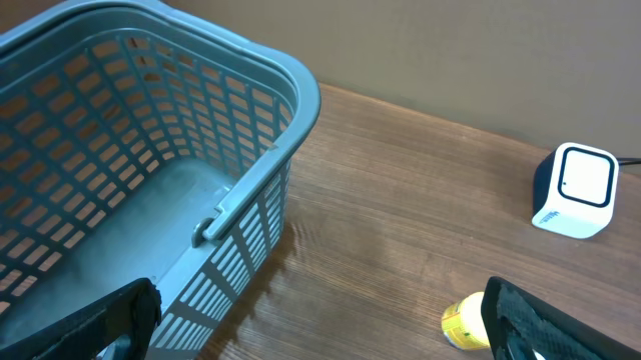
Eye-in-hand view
Depth estimate for the basket, please. In cm, please. Answer in JSON.
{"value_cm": 41.3}

How long would the white barcode scanner be if I held it up to a ruler, in cm? Answer in JSON.
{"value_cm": 14.2}

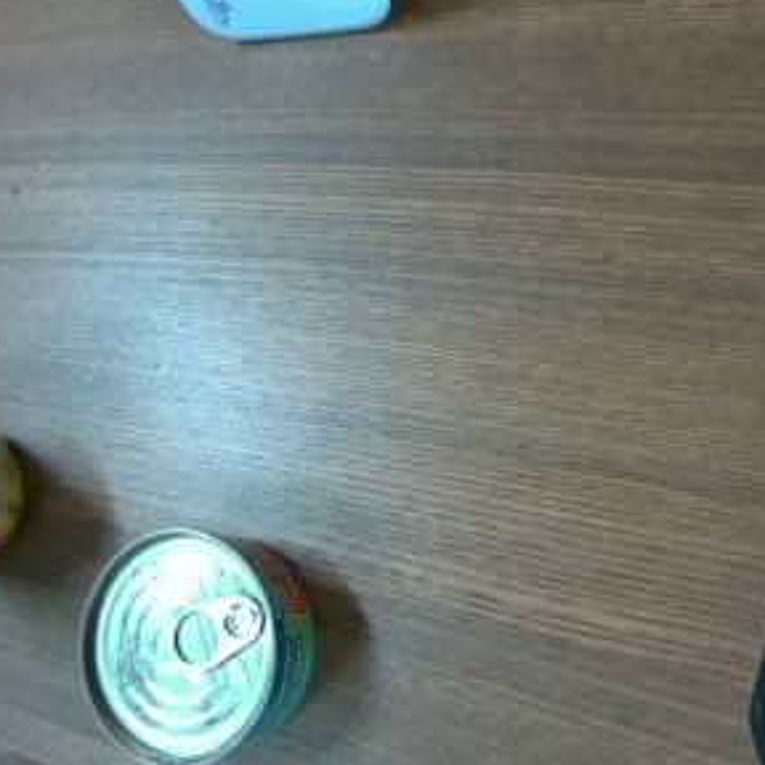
Depth estimate for the tin can at column 197, row 622, please. In cm, please. Answer in JSON.
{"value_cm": 28.2}

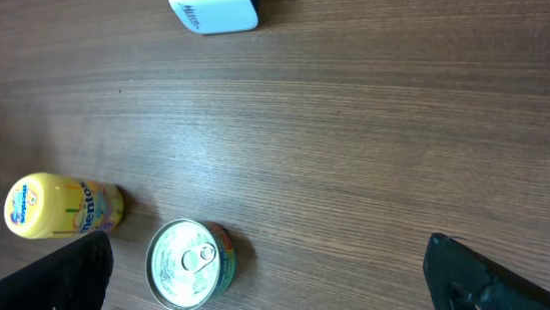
Depth estimate for the small yellow plastic bottle, please. In cm, please. Answer in JSON.
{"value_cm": 28.0}

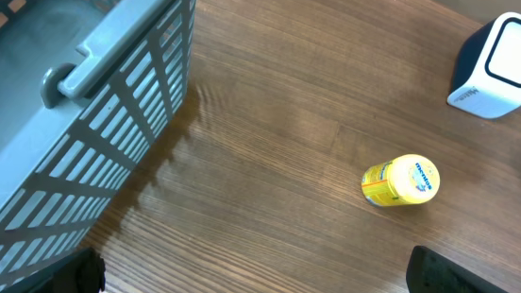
Depth estimate for the yellow tub, please. In cm, please. Answer in JSON.
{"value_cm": 34.3}

